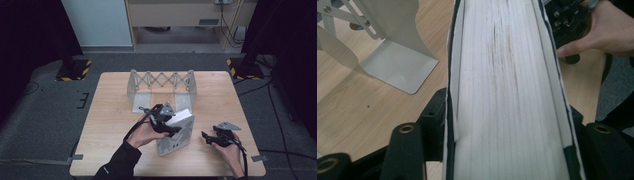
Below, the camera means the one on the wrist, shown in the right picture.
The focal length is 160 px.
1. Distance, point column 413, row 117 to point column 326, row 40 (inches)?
Best guess: 5.9 in.
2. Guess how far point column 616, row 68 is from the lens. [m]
Looks like 1.085 m.
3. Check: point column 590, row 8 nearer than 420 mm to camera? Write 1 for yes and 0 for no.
1
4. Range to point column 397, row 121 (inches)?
10.4 in or so.
